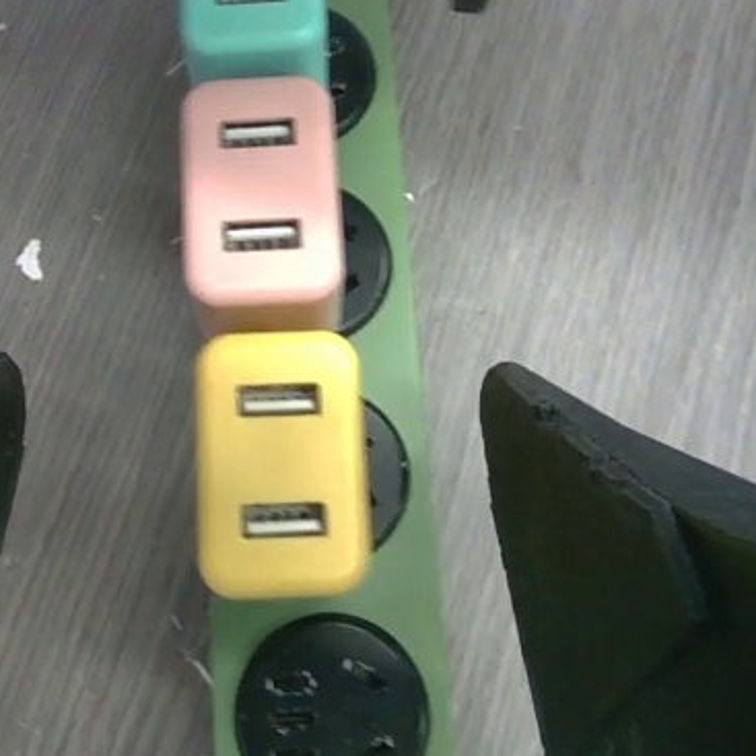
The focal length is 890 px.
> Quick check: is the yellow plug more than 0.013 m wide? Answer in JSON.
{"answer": true}
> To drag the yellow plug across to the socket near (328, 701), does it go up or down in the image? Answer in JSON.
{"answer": "down"}
